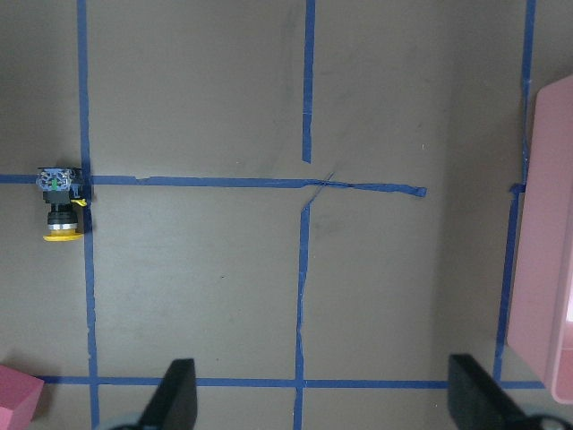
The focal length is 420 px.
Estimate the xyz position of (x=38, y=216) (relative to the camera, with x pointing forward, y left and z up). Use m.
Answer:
(0.469, 0.282, 0.000)

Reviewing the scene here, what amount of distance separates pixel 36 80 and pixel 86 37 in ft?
0.24

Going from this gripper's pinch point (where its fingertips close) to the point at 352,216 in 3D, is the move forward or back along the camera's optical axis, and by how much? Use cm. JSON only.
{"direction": "forward", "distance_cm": 31.1}

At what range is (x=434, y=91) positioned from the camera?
17.86 inches

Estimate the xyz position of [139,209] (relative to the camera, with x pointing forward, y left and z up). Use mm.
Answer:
(468, 167, 8)

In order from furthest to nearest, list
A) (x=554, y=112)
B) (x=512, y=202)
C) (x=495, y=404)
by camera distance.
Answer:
(x=512, y=202), (x=554, y=112), (x=495, y=404)

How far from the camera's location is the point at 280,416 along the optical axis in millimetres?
502

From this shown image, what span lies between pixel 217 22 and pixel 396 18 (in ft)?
0.63

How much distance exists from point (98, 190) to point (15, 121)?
0.12 metres

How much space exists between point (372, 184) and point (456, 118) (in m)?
0.12

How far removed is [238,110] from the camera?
0.45 metres

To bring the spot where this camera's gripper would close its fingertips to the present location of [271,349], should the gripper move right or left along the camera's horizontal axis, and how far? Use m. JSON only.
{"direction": "left", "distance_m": 0.031}

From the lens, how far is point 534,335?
43.4cm

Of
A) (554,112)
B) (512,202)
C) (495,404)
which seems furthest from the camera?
(512,202)

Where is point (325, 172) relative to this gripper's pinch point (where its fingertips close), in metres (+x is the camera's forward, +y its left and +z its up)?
(0.304, -0.030, 0.107)

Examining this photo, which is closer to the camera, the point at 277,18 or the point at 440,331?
the point at 277,18

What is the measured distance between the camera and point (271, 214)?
1.542ft

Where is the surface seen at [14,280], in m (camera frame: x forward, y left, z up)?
(0.478, 0.315, -0.074)

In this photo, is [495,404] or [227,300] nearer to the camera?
[495,404]

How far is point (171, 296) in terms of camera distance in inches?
18.95

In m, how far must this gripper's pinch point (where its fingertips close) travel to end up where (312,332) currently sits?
0.34

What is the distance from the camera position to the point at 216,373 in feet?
1.62

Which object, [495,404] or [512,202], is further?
[512,202]

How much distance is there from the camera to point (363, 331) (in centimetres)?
48.9

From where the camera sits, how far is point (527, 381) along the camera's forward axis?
0.50 meters

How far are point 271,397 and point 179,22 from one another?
438 mm

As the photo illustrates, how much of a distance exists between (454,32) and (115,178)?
402 mm
